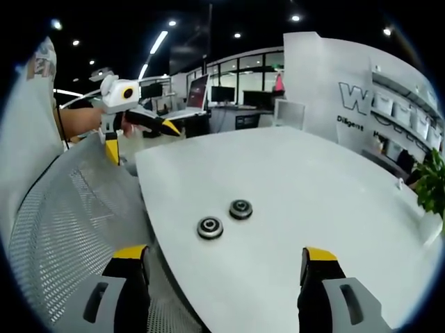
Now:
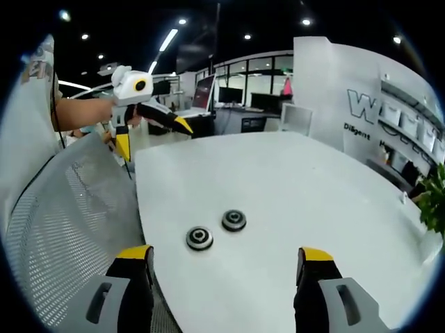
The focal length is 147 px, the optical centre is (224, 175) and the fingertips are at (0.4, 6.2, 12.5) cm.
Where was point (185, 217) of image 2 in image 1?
[192, 209]
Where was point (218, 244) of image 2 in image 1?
[228, 233]
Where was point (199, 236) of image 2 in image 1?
[209, 225]
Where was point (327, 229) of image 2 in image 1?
[326, 218]
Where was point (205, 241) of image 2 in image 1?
[216, 230]
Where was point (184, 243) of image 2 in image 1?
[195, 233]
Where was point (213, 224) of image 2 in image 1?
[221, 213]
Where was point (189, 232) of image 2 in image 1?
[200, 222]
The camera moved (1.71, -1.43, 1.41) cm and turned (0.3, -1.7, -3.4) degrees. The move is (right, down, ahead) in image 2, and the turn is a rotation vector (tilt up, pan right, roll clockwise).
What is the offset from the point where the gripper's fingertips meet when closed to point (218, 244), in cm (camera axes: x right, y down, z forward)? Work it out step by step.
In image 1: (228, 233)
Lens distortion: small
Corrected for the turn = (228, 233) rotated by (-0.3, 1.7, 3.4) degrees = (229, 234)
Disparity in x = 229 - 218 = 11 px
Pixels from centre = 229 - 224 = 5 px
Depth = (focal length * move right - pixels from centre * move ahead) / disparity = (147 * 1.71 - 5 * 1.41) / 11 = (251.37 - 7.05) / 11 = 244.32 / 11 = 22.2 cm
Right of the camera ≈ -0.9 cm
Down from the camera ≈ 11.3 cm
Offset = (right, down, depth) - fingertips = (-0.9, 11.3, 22.2) - (0.4, 6.2, 12.5) = (-1.3, 5.1, 9.7) cm
Between the fingers? no
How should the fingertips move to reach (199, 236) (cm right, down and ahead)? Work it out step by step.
In image 1: (209, 225)
Lens distortion: too large to triangulate
Depth by eye ≈ 21.7 cm
Right of the camera ≈ -4.0 cm
Down from the camera ≈ 9.6 cm
Offset = (right, down, depth) - fingertips = (-4.0, 9.6, 21.7) - (0.4, 6.2, 12.5) = (-4.4, 3.4, 9.2) cm
Between the fingers? no
